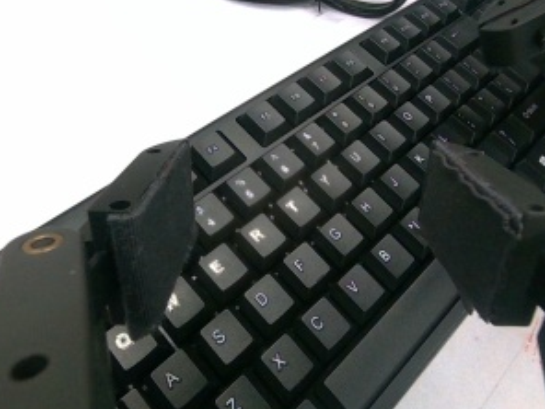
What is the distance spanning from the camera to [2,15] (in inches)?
8.45

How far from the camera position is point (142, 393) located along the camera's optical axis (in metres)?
0.121

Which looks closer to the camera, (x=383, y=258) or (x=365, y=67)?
(x=383, y=258)

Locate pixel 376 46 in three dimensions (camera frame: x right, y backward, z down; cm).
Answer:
(5.4, -20.6, -8.2)

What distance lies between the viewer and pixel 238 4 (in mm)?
244

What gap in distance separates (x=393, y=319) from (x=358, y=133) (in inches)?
3.27

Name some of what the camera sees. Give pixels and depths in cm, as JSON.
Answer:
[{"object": "letter keys", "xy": [293, 207], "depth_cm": 15.5}]

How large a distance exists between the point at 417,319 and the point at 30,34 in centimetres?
23.2

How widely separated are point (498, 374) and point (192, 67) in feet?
0.661

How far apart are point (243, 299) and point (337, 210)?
0.175 feet

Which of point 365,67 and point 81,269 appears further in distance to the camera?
point 365,67

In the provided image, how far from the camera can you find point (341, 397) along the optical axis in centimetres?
12.7

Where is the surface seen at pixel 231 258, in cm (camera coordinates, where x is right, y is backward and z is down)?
(-1.5, -14.2, 1.9)

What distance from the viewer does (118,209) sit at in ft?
0.265

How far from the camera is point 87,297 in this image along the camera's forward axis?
6.4 centimetres

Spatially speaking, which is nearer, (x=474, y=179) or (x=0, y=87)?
(x=474, y=179)

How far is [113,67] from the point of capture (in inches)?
8.13

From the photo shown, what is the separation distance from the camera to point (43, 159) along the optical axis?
17.6cm
